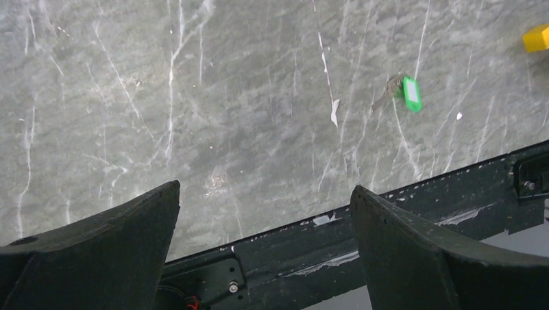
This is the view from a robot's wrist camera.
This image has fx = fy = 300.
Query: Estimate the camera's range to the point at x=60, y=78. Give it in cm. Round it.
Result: Estimated at 29 centimetres.
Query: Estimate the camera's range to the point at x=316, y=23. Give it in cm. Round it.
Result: Estimated at 33 centimetres.
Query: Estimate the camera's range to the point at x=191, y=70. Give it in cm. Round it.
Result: Estimated at 31 centimetres.
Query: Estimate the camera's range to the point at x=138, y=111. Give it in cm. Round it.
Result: Estimated at 31 centimetres.
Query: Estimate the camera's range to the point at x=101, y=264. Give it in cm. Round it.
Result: Estimated at 8 centimetres.
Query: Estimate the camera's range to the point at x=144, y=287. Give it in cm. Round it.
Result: Estimated at 11 centimetres.
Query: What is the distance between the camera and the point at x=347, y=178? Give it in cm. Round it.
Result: The depth is 37 centimetres.
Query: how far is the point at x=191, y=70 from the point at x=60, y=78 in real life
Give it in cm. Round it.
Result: 13 centimetres
